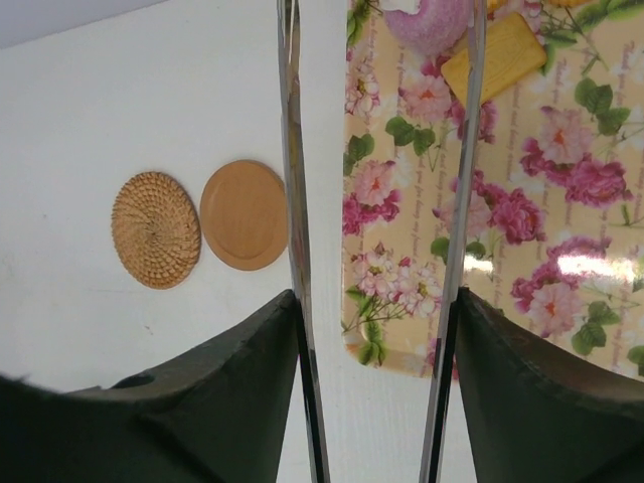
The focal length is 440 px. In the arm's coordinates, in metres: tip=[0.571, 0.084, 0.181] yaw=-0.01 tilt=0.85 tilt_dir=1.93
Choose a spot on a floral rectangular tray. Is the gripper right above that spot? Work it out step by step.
Floral rectangular tray: at (557, 201)
Where the gripper would land: (466, 248)
Error right in the picture ≈ 0.057 m
Error up in the picture ≈ 0.031 m
Picture right, in the arm's axes = (cos(yaw), sin(yaw)) = (cos(-0.01), sin(-0.01)) = (1.000, -0.010)
Picture up, in the arm's axes = (-sin(yaw), cos(yaw)) = (0.010, 1.000)
Move = error right * picture right + error up * picture up = 0.057 * (1.000, -0.010) + 0.031 * (0.010, 1.000) = (0.057, 0.030) m
Goal = tip + move = (0.571, 0.084) + (0.057, 0.030) = (0.628, 0.114) m
Distance to move = sqrt(0.057^2 + 0.030^2) = 0.064 m
Lined up (within 0.02 m)? 0.064 >= 0.02, so no
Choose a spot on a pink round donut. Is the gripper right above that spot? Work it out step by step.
Pink round donut: at (425, 22)
Where the gripper would land: (466, 248)
Error right in the picture ≈ -0.018 m
Error up in the picture ≈ 0.136 m
Picture right, in the arm's axes = (cos(yaw), sin(yaw)) = (cos(-0.01), sin(-0.01)) = (1.000, -0.010)
Picture up, in the arm's axes = (-sin(yaw), cos(yaw)) = (0.010, 1.000)
Move = error right * picture right + error up * picture up = -0.018 * (1.000, -0.010) + 0.136 * (0.010, 1.000) = (-0.017, 0.136) m
Goal = tip + move = (0.571, 0.084) + (-0.017, 0.136) = (0.554, 0.220) m
Distance to move = sqrt((-0.017)^2 + 0.136^2) = 0.137 m
Lined up (within 0.02 m)? 0.137 >= 0.02, so no
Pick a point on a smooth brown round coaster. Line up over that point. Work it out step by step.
Smooth brown round coaster: at (244, 214)
Where the gripper would land: (466, 248)
Error right in the picture ≈ -0.182 m
Error up in the picture ≈ 0.021 m
Picture right, in the arm's axes = (cos(yaw), sin(yaw)) = (cos(-0.01), sin(-0.01)) = (1.000, -0.010)
Picture up, in the arm's axes = (-sin(yaw), cos(yaw)) = (0.010, 1.000)
Move = error right * picture right + error up * picture up = -0.182 * (1.000, -0.010) + 0.021 * (0.010, 1.000) = (-0.182, 0.023) m
Goal = tip + move = (0.571, 0.084) + (-0.182, 0.023) = (0.389, 0.107) m
Distance to move = sqrt((-0.182)^2 + 0.023^2) = 0.183 m
Lined up to begin with (within 0.02 m)? 0.183 >= 0.02, so no
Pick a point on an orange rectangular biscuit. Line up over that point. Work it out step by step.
Orange rectangular biscuit: at (501, 56)
Where the gripper would land: (466, 248)
Error right in the picture ≈ 0.022 m
Error up in the picture ≈ 0.118 m
Picture right, in the arm's axes = (cos(yaw), sin(yaw)) = (cos(-0.01), sin(-0.01)) = (1.000, -0.010)
Picture up, in the arm's axes = (-sin(yaw), cos(yaw)) = (0.010, 1.000)
Move = error right * picture right + error up * picture up = 0.022 * (1.000, -0.010) + 0.118 * (0.010, 1.000) = (0.023, 0.118) m
Goal = tip + move = (0.571, 0.084) + (0.023, 0.118) = (0.594, 0.202) m
Distance to move = sqrt(0.023^2 + 0.118^2) = 0.120 m
Lined up to begin with (within 0.02 m)? 0.120 >= 0.02, so no
